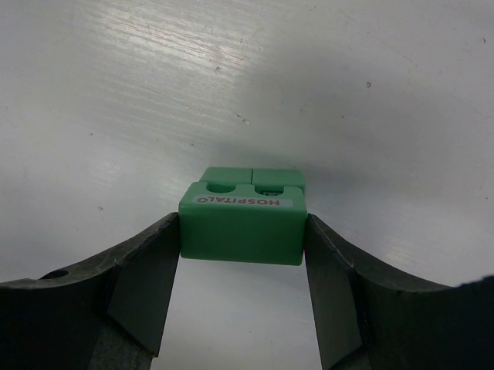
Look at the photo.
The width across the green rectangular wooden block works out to 6 cm.
